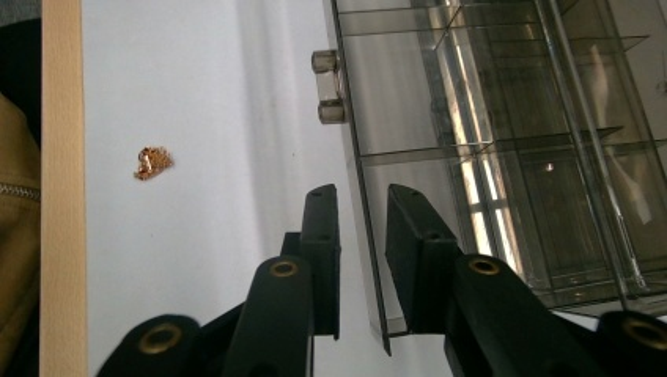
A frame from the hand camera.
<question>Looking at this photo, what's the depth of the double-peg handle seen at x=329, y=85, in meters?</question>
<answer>approximately 0.158 meters</answer>
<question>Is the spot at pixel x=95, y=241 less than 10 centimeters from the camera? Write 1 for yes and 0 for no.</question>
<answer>0</answer>
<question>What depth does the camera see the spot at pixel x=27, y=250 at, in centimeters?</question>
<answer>approximately 23.5 centimeters</answer>
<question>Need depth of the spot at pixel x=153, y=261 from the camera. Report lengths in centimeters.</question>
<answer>approximately 20.2 centimeters</answer>
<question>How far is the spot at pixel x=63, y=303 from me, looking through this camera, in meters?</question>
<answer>approximately 0.195 meters</answer>
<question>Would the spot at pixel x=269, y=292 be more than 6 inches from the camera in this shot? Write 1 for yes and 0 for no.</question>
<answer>0</answer>
